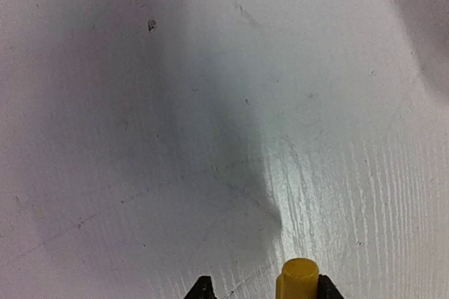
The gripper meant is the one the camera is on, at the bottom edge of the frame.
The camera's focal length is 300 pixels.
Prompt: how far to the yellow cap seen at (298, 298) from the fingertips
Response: 18 millimetres

